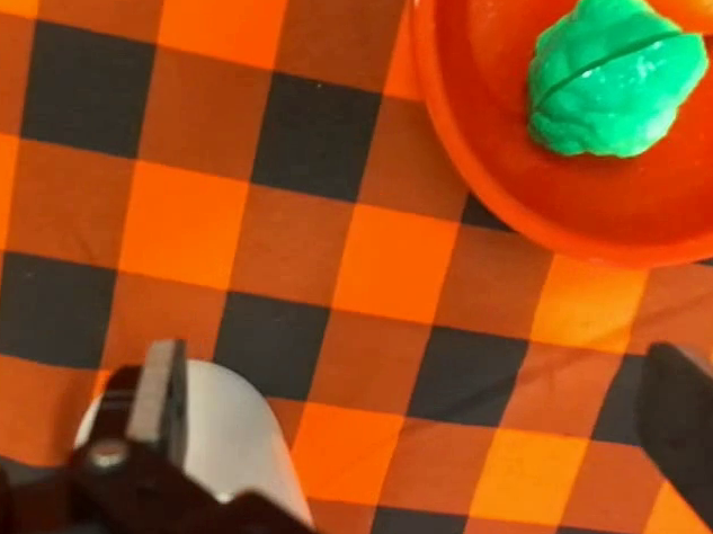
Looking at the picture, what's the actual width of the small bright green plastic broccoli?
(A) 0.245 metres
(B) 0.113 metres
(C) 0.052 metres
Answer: C
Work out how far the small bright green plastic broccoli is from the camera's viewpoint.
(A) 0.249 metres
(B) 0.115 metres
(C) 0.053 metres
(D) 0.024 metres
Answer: A
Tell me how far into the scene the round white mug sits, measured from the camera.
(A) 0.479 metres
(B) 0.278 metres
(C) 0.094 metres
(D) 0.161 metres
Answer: B
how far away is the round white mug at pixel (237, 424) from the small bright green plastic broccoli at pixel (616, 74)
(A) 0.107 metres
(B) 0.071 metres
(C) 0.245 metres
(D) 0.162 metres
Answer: D
